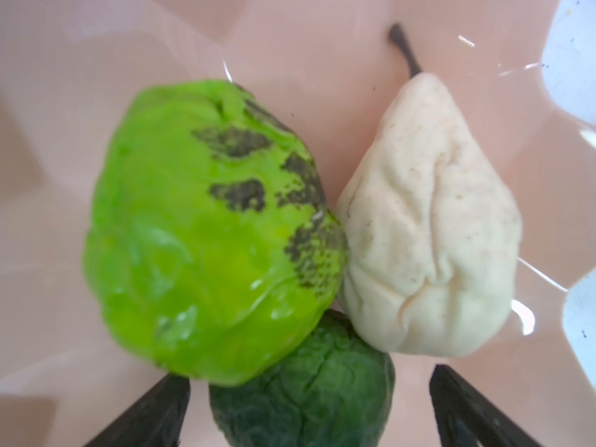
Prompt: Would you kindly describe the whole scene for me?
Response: Three artificial-looking fruits or vegetables rest close together on a glossy, pale pink surface with a wavy edge. One is bright green with dark smudges, one is cream and pear-shaped, and one is dark green. Two dark gripper fingers reach in from the bottom of the view.

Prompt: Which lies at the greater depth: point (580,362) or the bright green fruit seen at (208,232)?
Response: point (580,362)

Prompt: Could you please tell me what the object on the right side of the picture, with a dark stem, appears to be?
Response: A cream-colored artificial pear

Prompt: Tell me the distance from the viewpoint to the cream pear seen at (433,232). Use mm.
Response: 65 mm

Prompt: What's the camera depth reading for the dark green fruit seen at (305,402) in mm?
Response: 69 mm

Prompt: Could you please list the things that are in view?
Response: Bright green fruit, cream pear, dark green fruit, pale pink dish-like surface, gripper fingers

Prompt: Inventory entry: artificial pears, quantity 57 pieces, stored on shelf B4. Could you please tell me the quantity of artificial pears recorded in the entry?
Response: The recorded quantity is 57 pieces.

